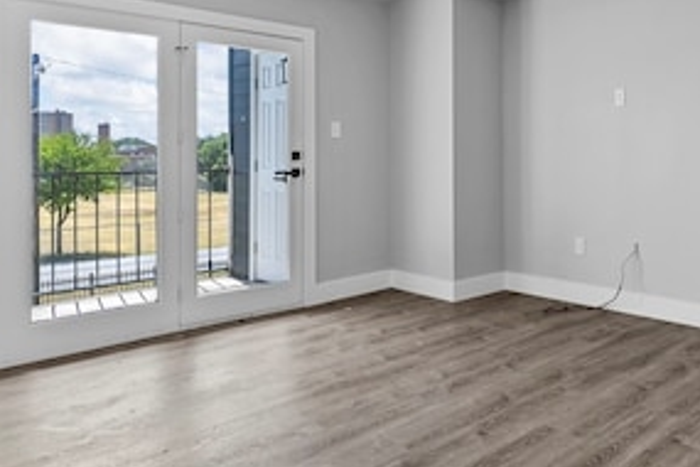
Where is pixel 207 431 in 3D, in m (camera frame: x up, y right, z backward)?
(-0.83, -0.56, -3.25)

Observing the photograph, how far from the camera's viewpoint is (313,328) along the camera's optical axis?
4841 millimetres

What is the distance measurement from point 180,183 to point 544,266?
9.12ft

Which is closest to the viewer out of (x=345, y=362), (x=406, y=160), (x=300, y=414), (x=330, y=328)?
(x=300, y=414)

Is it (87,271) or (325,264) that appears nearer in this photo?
(87,271)

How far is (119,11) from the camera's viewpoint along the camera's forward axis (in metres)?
4.51

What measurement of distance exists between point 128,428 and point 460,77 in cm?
328

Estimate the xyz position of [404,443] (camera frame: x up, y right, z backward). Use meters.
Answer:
(-0.85, 0.25, -2.92)

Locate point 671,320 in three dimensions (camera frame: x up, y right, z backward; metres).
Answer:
(-0.62, 2.22, -4.35)

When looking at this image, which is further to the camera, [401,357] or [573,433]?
[401,357]

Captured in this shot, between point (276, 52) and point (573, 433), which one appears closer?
point (573, 433)

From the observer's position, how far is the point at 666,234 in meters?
4.34

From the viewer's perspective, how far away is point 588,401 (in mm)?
3151

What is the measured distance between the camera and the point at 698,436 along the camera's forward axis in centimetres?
267

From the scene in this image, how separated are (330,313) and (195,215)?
1.19 meters

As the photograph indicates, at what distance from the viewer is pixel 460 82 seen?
518 cm

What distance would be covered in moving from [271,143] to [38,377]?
205cm

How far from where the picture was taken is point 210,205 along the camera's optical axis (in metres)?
5.01

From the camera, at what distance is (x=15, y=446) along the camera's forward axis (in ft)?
10.8

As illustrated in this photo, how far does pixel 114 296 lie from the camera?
15.7ft

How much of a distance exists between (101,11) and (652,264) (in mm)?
3986

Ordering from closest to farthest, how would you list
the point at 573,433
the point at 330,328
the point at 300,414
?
the point at 573,433 → the point at 300,414 → the point at 330,328

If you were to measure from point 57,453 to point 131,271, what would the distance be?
5.78 feet
